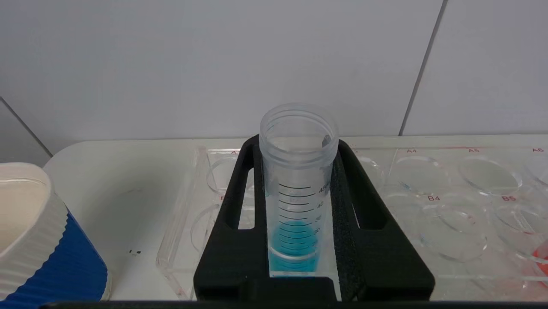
- Of pixel (388, 124) and pixel (476, 45), which is a longer way from the camera?
- Pixel (388, 124)
- Less than 170 millimetres between the lens and pixel (257, 93)? Answer yes or no.
- No
- Determine whether pixel (61, 80) is positioned at a distance of less than 540 millimetres from the camera. Answer yes or no.
- Yes
